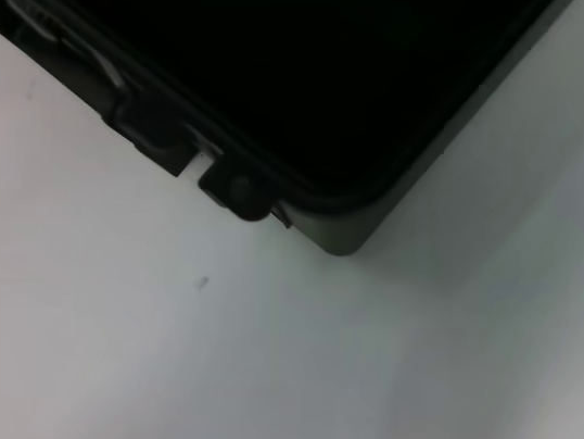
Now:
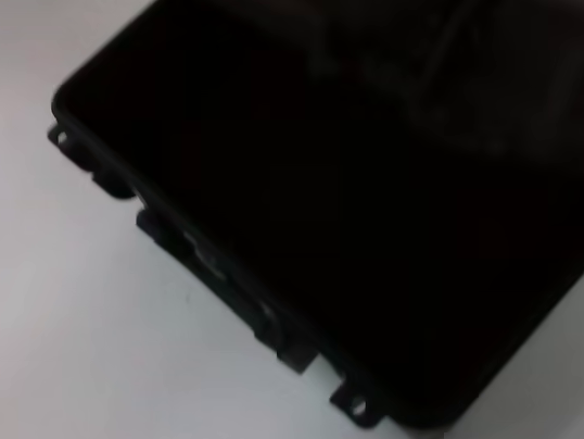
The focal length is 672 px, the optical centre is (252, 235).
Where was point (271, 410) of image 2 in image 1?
[145, 227]
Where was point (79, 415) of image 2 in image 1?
out of view
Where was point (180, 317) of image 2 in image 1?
[20, 116]
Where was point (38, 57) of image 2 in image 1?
out of view
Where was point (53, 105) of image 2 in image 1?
out of view
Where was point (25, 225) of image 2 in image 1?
out of view
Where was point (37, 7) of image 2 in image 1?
out of view
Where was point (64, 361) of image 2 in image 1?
out of view
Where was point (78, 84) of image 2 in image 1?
out of view
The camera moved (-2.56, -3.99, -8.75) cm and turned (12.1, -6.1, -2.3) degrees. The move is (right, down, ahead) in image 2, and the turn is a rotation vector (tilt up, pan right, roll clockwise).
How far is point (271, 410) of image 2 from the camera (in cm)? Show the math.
In image 1: (145, 227)
Lens distortion: small
Corrected for the turn = (145, 227) rotated by (-12.1, 6.1, 2.3) degrees = (214, 367)
Shift in x = 214 - 271 = -57 px
Pixels from centre = 214 - 252 = -38 px
Depth = (focal length * move right - pixels from centre * move ahead) / shift = (672 * (-2.56) - (-38) * (-8.75)) / (-57) = (-1720.32 - 332.5) / (-57) = -2052.82 / (-57) = 36.0 cm
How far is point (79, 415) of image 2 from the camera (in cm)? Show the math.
In image 1: out of view, so can't triangulate
Depth by eye ~ 39.5 cm
